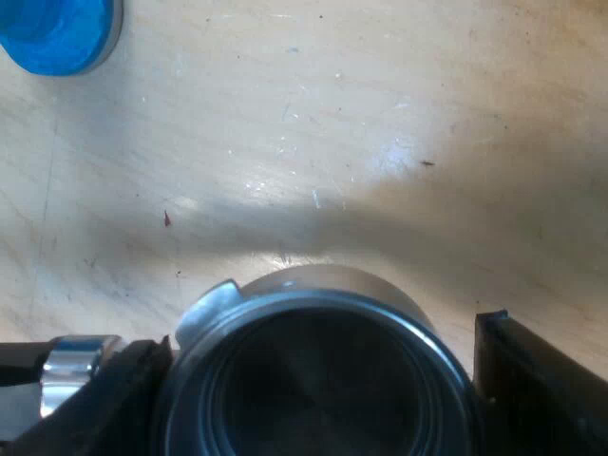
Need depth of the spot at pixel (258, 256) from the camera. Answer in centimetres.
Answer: Approximately 22.5 centimetres
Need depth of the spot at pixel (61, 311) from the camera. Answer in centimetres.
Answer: Approximately 25.5 centimetres
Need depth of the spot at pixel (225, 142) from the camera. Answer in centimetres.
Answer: Approximately 22.0 centimetres
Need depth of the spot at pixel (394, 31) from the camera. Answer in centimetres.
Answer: Approximately 19.6 centimetres
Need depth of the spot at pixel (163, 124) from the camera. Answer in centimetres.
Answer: Approximately 22.5 centimetres
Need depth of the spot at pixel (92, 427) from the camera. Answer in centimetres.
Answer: Approximately 7.4 centimetres
